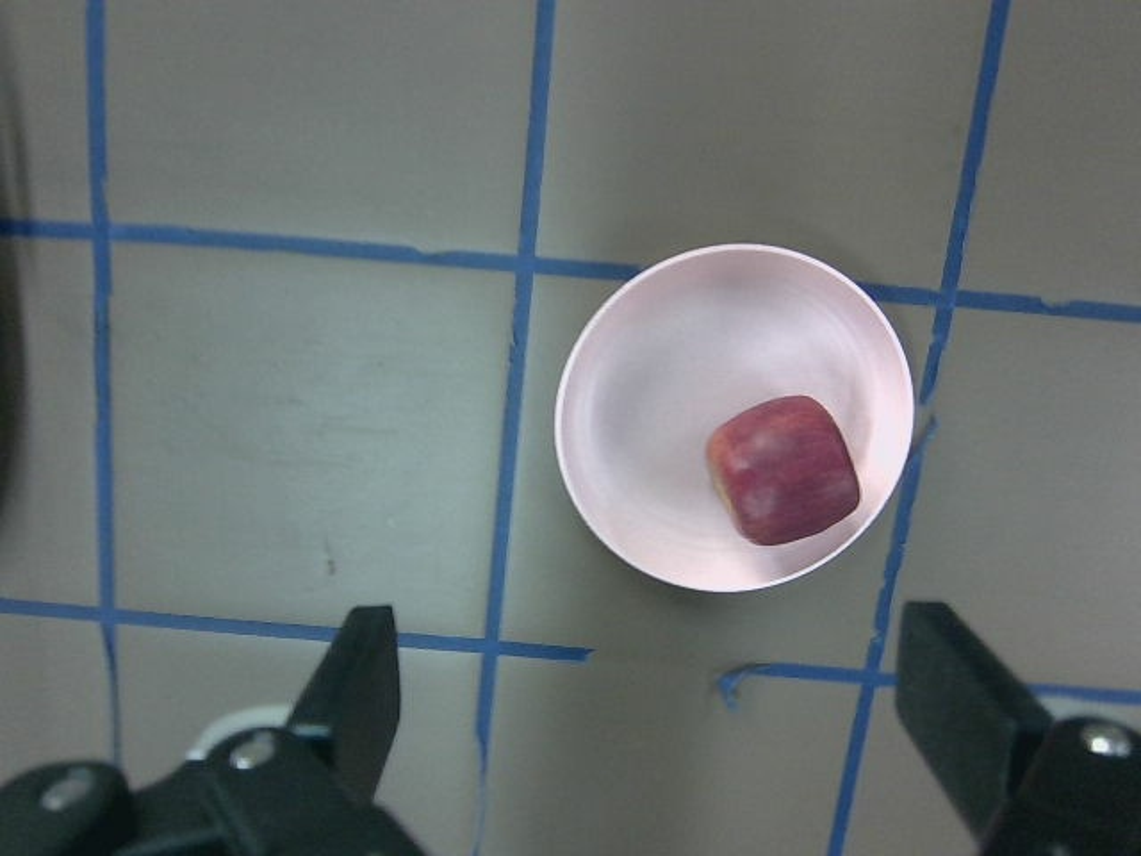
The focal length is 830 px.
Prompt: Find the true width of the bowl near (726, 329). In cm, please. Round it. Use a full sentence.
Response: Edge to edge, the bowl near (726, 329) spans 17 centimetres.

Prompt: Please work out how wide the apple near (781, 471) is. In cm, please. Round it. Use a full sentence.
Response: The estimated width of the apple near (781, 471) is 6 centimetres.

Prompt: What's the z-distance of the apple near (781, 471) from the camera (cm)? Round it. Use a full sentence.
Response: The camera is separated from the apple near (781, 471) by 39 centimetres.

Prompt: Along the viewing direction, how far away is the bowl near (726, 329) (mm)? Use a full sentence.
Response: The depth of the bowl near (726, 329) is 412 millimetres.

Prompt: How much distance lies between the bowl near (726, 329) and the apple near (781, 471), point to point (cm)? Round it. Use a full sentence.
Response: A straight line from the bowl near (726, 329) to the apple near (781, 471) would be 8 centimetres long.

